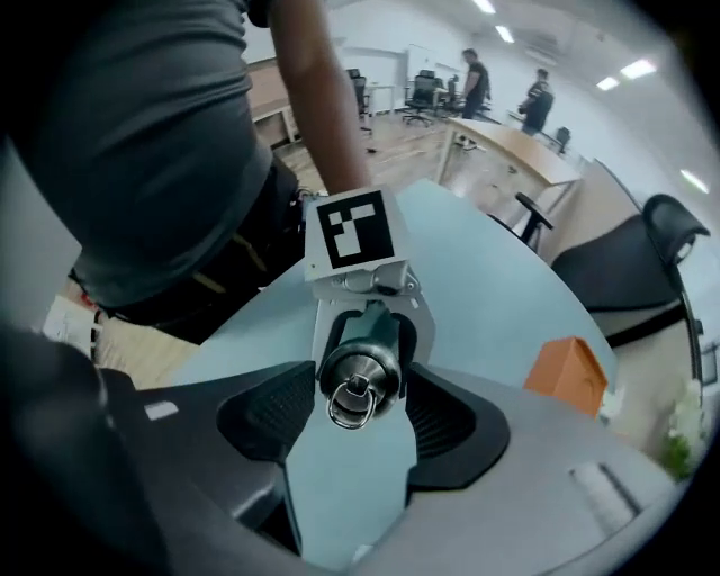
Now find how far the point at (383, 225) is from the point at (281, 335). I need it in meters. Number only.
0.223

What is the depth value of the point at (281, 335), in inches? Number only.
9.4

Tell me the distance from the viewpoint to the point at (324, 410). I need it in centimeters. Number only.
19.7

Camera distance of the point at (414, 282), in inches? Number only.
5.8

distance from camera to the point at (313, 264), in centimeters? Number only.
13.5

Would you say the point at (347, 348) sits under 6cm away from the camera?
No.

